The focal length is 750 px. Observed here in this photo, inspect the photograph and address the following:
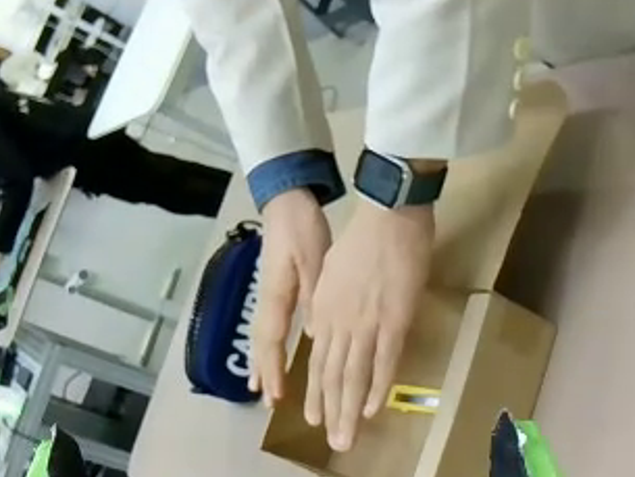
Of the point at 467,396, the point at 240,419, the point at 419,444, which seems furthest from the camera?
the point at 240,419

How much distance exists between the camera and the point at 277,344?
679 mm

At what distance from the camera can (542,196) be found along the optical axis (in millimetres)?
667

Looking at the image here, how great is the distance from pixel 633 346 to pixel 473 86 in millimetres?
231

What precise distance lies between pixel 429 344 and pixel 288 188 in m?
0.199

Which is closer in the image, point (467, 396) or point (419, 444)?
point (467, 396)

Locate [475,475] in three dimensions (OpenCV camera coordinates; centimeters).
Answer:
(12.1, 17.9, 55.0)

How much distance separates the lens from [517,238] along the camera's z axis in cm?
67.5

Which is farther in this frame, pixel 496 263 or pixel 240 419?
pixel 240 419

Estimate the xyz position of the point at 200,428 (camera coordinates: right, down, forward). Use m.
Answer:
(-0.157, 0.258, 1.006)

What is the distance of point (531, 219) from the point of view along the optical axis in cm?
66.9

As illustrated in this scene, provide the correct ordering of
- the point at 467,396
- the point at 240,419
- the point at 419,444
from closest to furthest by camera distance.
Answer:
the point at 467,396
the point at 419,444
the point at 240,419

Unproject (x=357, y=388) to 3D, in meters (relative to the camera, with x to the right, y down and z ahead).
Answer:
(0.030, 0.113, 0.568)

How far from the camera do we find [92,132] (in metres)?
2.133

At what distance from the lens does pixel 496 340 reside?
55.6 cm

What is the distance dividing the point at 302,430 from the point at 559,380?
27.2 centimetres

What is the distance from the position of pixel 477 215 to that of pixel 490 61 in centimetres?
16.9

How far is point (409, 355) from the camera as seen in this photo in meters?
0.725

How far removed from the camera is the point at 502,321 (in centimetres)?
56.0

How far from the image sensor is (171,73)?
175.6 centimetres

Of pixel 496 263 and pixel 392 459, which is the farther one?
pixel 392 459

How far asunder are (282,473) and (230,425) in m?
0.152
